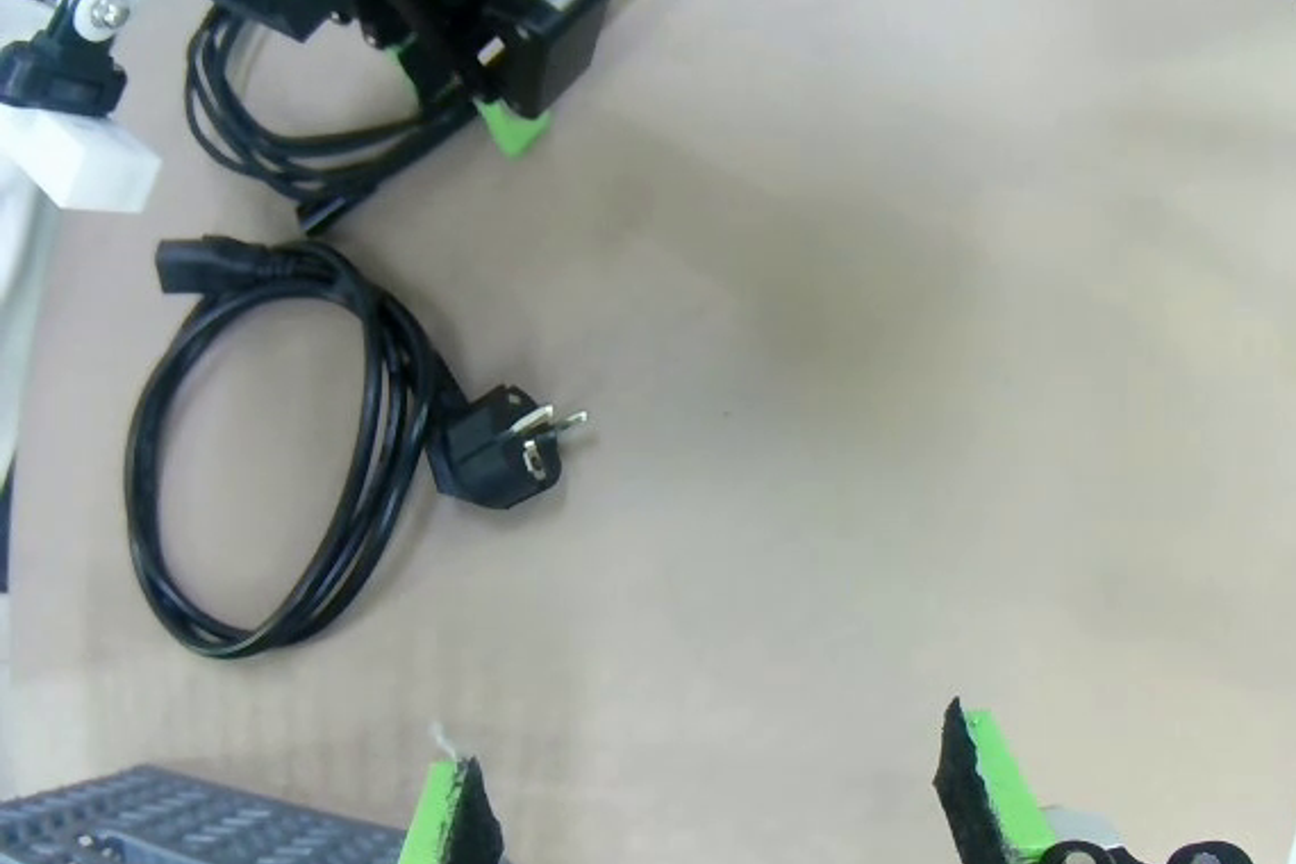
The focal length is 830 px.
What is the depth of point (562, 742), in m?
0.284
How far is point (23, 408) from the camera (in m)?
0.291
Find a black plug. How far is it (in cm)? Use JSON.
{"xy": [492, 449], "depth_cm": 25.2}
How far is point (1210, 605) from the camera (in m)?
0.273
